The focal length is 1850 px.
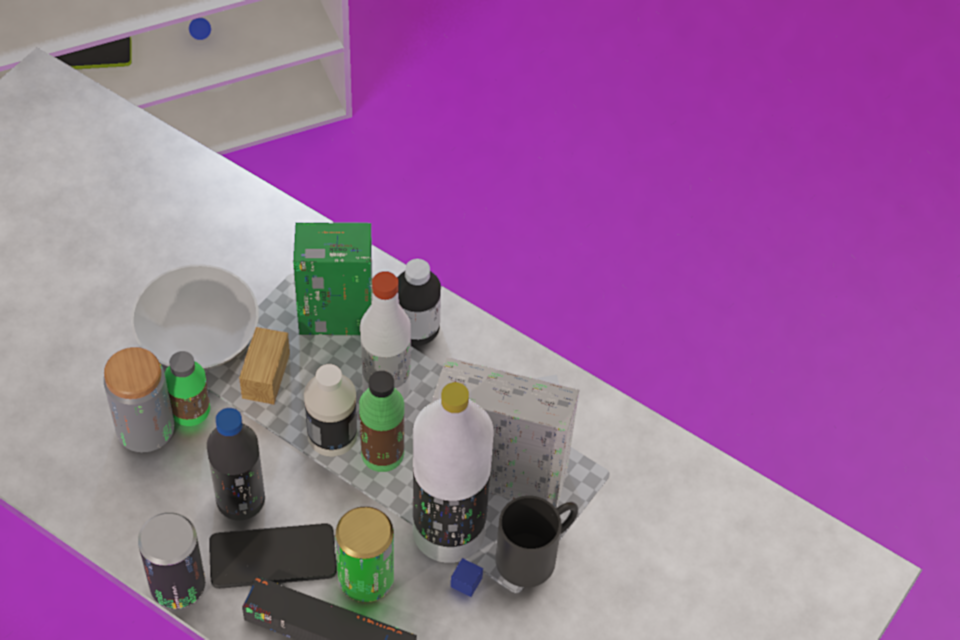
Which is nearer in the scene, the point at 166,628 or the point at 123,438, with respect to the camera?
the point at 123,438

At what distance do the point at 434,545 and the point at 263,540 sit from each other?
0.207m

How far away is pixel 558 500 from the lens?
7.367 feet

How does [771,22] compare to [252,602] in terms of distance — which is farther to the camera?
[771,22]

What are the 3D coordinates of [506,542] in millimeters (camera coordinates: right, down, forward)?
(30, 255, 2122)

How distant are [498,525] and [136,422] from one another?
452 mm

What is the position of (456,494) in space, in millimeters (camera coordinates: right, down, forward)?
(-26, 194, 2066)

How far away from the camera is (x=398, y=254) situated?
3264 mm

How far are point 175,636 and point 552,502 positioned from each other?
34.10 inches

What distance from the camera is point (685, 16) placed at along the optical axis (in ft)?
11.833

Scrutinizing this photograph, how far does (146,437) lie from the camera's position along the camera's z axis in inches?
88.35

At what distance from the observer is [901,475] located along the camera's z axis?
10.003 ft

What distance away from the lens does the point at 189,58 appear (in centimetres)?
324.6

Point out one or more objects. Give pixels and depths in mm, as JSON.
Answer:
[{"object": "jar", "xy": [138, 399], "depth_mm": 2178}]

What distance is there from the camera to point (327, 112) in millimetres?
3425

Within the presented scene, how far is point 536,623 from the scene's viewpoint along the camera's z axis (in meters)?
2.169

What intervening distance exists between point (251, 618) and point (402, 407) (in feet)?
0.985

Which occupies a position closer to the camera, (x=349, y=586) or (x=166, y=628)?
(x=349, y=586)
